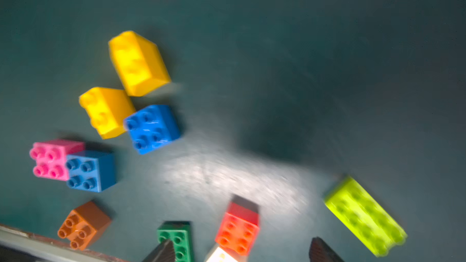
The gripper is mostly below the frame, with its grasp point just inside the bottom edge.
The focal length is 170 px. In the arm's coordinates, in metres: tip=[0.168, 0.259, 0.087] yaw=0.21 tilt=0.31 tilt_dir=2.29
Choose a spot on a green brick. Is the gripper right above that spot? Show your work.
Green brick: at (180, 256)
Going straight down, the gripper lands at: (249, 192)
Error right in the image ≈ -0.070 m
Error up in the image ≈ -0.068 m
Image right, in the arm's axes = (cos(yaw), sin(yaw)) = (cos(0.21), sin(0.21)) = (0.978, 0.208)
Image up, in the arm's axes = (-sin(yaw), cos(yaw)) = (-0.208, 0.978)
Move = error right × image right + error up × image up = -0.070 × (0.978, 0.208) + (-0.068) × (-0.208, 0.978) = (-0.054, -0.081) m
Goal = tip + move = (0.168, 0.259) + (-0.054, -0.081) = (0.114, 0.178) m
Length of the move = √((-0.054)² + (-0.081)²) = 0.097 m
Lined up (within 0.02 m)? 0.097 ≥ 0.02, so no
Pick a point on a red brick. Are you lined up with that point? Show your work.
Red brick: at (238, 230)
Going straight down, the gripper lands at: (249, 192)
Error right in the image ≈ -0.007 m
Error up in the image ≈ -0.028 m
Image right, in the arm's axes = (cos(yaw), sin(yaw)) = (cos(0.21), sin(0.21)) = (0.978, 0.208)
Image up, in the arm's axes = (-sin(yaw), cos(yaw)) = (-0.208, 0.978)
Move = error right × image right + error up × image up = -0.007 × (0.978, 0.208) + (-0.028) × (-0.208, 0.978) = (-0.001, -0.029) m
Goal = tip + move = (0.168, 0.259) + (-0.001, -0.029) = (0.167, 0.230) m
Length of the move = √((-0.001)² + (-0.029)²) = 0.029 m
Lined up (within 0.02 m)? 0.029 ≥ 0.02, so no
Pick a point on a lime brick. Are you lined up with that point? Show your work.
Lime brick: at (364, 216)
Going straight down, the gripper lands at: (249, 192)
Error right in the image ≈ 0.101 m
Error up in the image ≈ -0.010 m
Image right, in the arm's axes = (cos(yaw), sin(yaw)) = (cos(0.21), sin(0.21)) = (0.978, 0.208)
Image up, in the arm's axes = (-sin(yaw), cos(yaw)) = (-0.208, 0.978)
Move = error right × image right + error up × image up = 0.101 × (0.978, 0.208) + (-0.010) × (-0.208, 0.978) = (0.101, 0.011) m
Goal = tip + move = (0.168, 0.259) + (0.101, 0.011) = (0.269, 0.270) m
Length of the move = √(0.101² + 0.011²) = 0.102 m
Lined up (within 0.02 m)? 0.102 ≥ 0.02, so no
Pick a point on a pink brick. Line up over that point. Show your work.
Pink brick: at (49, 158)
Going straight down, the gripper lands at: (249, 192)
Error right in the image ≈ -0.189 m
Error up in the image ≈ 0.030 m
Image right, in the arm's axes = (cos(yaw), sin(yaw)) = (cos(0.21), sin(0.21)) = (0.978, 0.208)
Image up, in the arm's axes = (-sin(yaw), cos(yaw)) = (-0.208, 0.978)
Move = error right × image right + error up × image up = -0.189 × (0.978, 0.208) + 0.030 × (-0.208, 0.978) = (-0.191, -0.010) m
Goal = tip + move = (0.168, 0.259) + (-0.191, -0.010) = (-0.023, 0.249) m
Length of the move = √((-0.191)² + (-0.010)²) = 0.191 m
Already lined up (within 0.02 m)? 0.191 ≥ 0.02, so no
